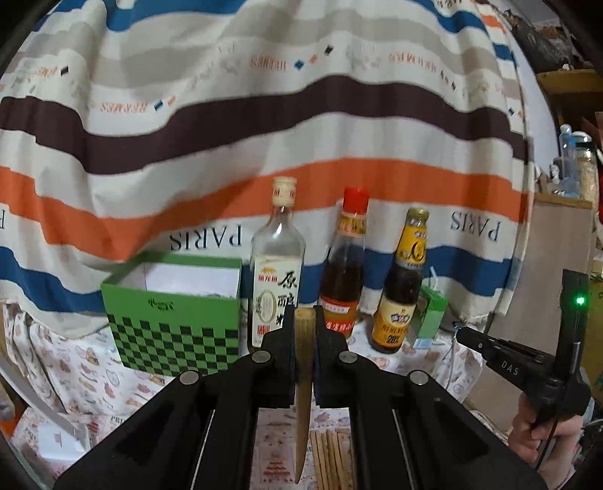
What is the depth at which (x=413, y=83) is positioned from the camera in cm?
25.3

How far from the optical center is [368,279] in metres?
0.362

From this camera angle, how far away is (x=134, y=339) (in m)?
0.218

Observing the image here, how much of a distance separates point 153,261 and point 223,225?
0.439 feet

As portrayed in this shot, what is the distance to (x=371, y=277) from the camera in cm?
35.9

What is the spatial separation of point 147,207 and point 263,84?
0.747 ft

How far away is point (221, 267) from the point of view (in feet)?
1.139

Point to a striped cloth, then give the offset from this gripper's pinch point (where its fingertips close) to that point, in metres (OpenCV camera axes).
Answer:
[264, 113], offset (-0.051, -0.233, 0.156)

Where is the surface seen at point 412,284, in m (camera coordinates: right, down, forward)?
(0.172, 0.050, 0.323)

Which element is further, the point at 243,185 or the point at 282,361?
the point at 243,185

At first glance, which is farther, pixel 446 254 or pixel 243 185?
pixel 446 254

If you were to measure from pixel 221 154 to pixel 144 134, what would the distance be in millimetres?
125

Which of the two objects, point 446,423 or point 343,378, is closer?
point 446,423

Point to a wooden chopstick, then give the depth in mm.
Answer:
(303, 392), 87 mm

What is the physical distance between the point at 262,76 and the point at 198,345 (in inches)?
14.04

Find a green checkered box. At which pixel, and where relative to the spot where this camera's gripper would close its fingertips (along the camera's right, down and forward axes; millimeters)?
(172,332), offset (-147, 58, 95)

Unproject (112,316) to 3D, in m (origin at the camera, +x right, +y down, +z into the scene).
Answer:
(-0.229, 0.079, 0.204)

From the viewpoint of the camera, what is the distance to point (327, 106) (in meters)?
0.268

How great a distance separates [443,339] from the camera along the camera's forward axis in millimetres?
391

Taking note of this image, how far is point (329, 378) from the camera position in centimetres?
6.9
